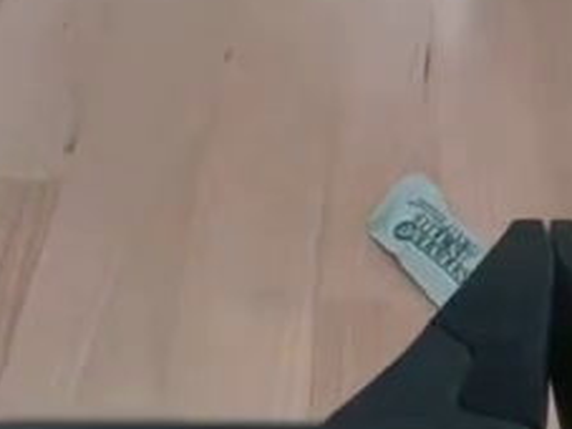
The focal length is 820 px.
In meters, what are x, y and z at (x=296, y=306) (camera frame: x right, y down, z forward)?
(0.005, 0.031, 0.293)

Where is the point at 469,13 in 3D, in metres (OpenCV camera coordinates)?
(0.089, -0.098, 0.385)

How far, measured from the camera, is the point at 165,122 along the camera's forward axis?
0.34 metres

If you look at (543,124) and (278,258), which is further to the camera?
(543,124)

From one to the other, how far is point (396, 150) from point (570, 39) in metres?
0.12

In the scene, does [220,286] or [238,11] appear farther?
[238,11]

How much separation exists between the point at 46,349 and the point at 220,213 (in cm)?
7.3

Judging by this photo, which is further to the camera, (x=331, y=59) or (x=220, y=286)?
(x=331, y=59)

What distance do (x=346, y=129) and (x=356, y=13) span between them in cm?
7.3

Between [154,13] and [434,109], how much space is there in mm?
131

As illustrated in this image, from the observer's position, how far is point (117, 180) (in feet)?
1.06

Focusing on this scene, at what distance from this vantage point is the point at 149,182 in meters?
0.32

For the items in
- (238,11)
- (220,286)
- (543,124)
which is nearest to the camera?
(220,286)

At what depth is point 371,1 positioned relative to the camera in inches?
15.19

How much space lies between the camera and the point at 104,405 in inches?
10.72

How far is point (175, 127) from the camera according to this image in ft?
1.11

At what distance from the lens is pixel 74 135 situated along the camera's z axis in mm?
334

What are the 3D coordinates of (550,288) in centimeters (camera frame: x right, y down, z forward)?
(2.7, 0.8, 8.1)

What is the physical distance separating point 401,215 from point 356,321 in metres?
0.05

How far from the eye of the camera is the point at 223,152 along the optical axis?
1.085 ft

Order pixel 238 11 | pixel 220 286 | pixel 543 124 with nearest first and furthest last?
pixel 220 286 → pixel 543 124 → pixel 238 11

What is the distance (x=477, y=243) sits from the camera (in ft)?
1.00
